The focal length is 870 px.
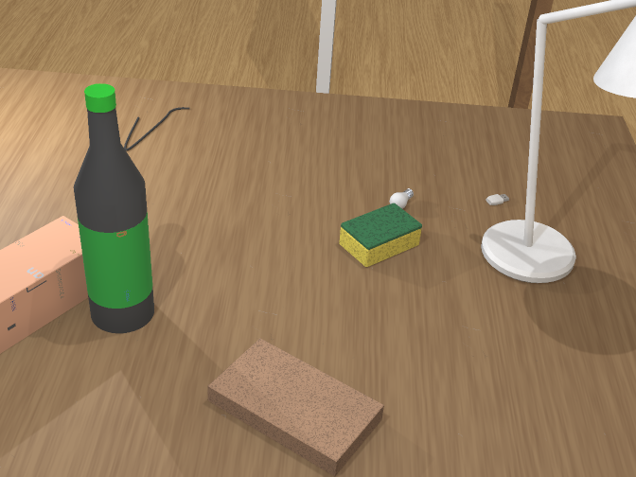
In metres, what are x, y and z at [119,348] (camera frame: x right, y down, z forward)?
(-0.230, 0.128, 1.004)

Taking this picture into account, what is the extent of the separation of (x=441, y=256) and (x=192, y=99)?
0.55 metres

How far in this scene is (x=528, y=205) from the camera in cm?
114.6

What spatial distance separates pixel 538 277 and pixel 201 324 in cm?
44.2

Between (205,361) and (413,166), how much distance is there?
51.9 centimetres

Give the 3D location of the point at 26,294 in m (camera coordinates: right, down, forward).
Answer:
(-0.330, 0.064, 0.981)

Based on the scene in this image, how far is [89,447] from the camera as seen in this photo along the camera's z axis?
89.1 cm

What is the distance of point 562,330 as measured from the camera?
1.07 metres

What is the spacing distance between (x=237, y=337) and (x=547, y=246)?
1.470ft

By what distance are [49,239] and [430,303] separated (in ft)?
1.56

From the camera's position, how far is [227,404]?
92.9 cm

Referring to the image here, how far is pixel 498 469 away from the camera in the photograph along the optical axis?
900 mm

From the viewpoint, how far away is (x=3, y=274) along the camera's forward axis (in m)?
0.99

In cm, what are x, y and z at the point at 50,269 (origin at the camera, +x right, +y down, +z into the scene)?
(-30.9, 3.6, 100.2)

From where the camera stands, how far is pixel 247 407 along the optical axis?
35.95 inches

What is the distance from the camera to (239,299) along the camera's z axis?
3.556 ft

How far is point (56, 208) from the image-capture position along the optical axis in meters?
1.21
